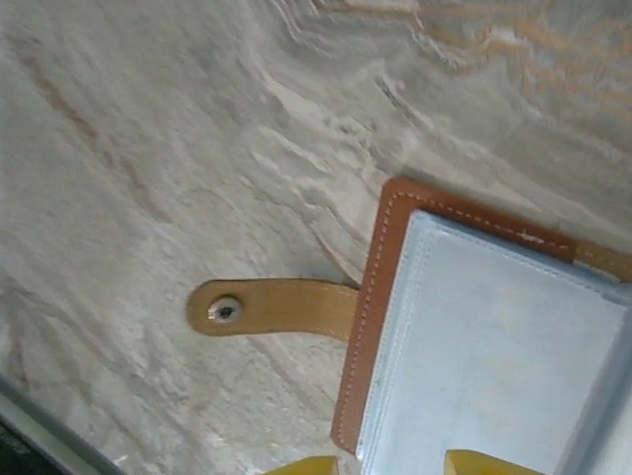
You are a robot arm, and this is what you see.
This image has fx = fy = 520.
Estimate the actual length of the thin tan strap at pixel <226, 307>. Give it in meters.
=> I'd put the thin tan strap at pixel <226, 307> at 0.054 meters.
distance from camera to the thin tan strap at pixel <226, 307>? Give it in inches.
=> 6.5 inches.
